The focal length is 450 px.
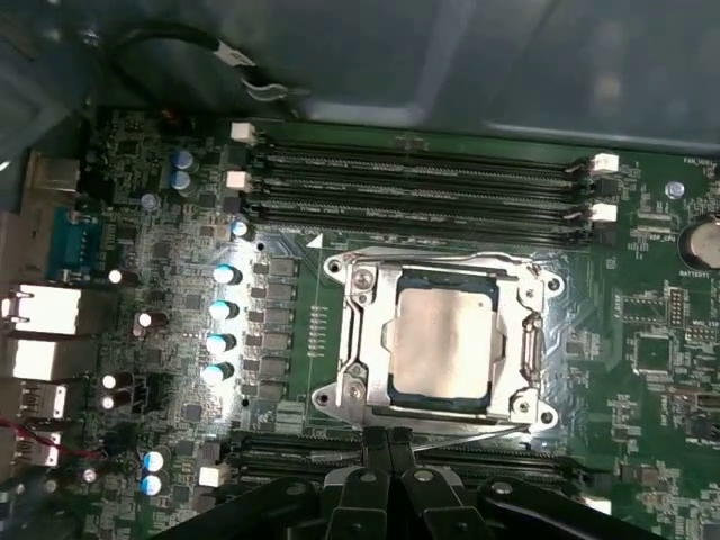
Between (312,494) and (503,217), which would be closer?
(312,494)

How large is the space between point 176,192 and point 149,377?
3.08 inches

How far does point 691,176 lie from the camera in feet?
0.64

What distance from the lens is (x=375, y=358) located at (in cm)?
18.1

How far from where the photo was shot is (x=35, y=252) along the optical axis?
0.17 meters

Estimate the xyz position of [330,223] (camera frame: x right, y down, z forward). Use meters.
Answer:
(-0.011, -0.022, 0.189)

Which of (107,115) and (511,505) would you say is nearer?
(511,505)

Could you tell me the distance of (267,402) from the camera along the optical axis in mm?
185

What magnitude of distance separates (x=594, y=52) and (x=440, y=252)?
8.9 cm

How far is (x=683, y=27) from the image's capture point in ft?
0.39

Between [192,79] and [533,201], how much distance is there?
0.482ft

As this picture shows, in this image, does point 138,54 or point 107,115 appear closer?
point 138,54

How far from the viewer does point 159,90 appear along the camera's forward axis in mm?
176

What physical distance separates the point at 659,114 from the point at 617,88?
0.03 meters

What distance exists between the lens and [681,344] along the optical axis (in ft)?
0.62

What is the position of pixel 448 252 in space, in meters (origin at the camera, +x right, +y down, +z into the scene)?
(0.039, -0.010, 0.190)

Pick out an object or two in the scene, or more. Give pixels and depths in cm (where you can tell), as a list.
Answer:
- thin wire locking lever (465, 439)
- cpu cover (366, 326): 18.3 cm

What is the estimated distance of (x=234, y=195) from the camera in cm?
17.8
